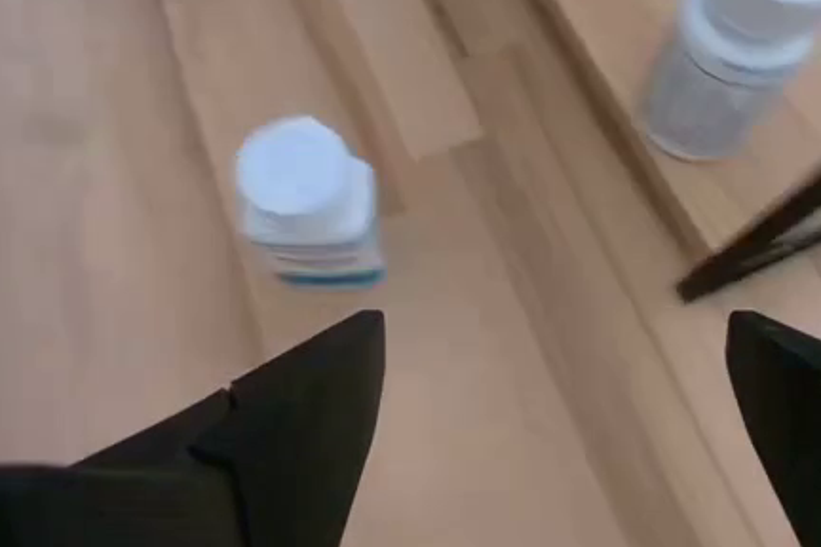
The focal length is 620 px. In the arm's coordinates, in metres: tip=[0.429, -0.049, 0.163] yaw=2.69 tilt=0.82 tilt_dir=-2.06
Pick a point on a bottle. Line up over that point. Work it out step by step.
Bottle: pixel (757, 12)
Spot straight below the gripper: (514, 449)
Error right in the image ~ 0.074 m
Error up in the image ~ 0.122 m
Image right, in the arm's axes = (cos(yaw), sin(yaw)) = (cos(2.69), sin(2.69)) = (-0.900, 0.436)
Image up, in the arm's axes = (-sin(yaw), cos(yaw)) = (-0.436, -0.900)
Move = error right * image right + error up * image up = 0.074 * (-0.900, 0.436) + 0.122 * (-0.436, -0.900) = (-0.120, -0.078) m
Target = tip + move = (0.429, -0.049) + (-0.120, -0.078) = (0.309, -0.127) m
Length of the move = sqrt((-0.120)**2 + (-0.078)**2) = 0.143 m
Lined up to begin with (within 0.02 m)? 0.143 >= 0.02, so no
